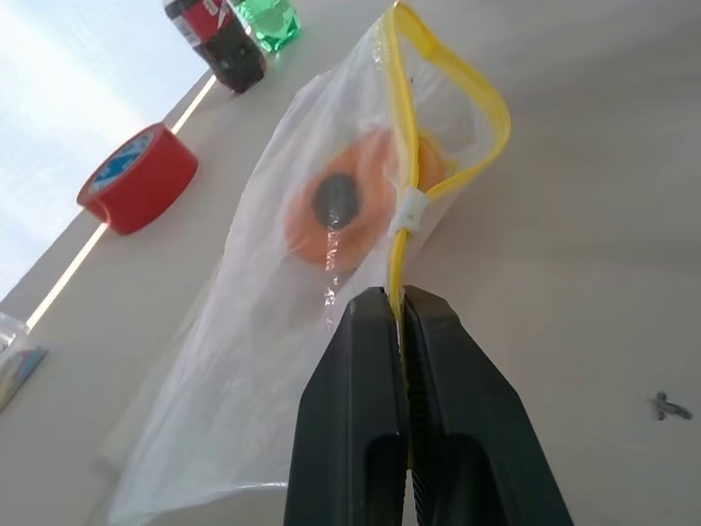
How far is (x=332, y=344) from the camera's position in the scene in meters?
0.075

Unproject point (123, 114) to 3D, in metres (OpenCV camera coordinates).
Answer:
(-0.365, -0.245, 0.690)

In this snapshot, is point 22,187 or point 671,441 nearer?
point 671,441

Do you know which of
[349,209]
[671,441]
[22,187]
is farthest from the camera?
[22,187]

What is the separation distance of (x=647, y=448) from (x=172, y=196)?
0.382m

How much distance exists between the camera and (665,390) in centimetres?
10.4

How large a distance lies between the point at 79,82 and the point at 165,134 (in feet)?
1.218

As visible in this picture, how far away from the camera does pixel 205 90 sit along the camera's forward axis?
56.5 cm

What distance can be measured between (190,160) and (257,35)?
0.661 feet

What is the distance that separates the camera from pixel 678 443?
0.313ft

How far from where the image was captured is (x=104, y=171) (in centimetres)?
42.4

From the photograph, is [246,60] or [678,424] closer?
[678,424]

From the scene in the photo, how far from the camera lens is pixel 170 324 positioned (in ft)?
0.811

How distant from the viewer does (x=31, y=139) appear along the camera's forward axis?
60.8 centimetres

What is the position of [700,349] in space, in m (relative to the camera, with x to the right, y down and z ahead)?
(0.086, 0.020, 0.105)

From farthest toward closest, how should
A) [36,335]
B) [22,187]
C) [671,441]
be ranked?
[22,187]
[36,335]
[671,441]

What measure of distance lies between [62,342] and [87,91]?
1.636ft

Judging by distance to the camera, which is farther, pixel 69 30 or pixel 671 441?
pixel 69 30

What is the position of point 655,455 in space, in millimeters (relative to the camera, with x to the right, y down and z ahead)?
(69, 43, 96)

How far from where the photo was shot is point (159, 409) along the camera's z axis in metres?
0.202

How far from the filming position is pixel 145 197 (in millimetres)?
377

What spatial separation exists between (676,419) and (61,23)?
0.813 metres
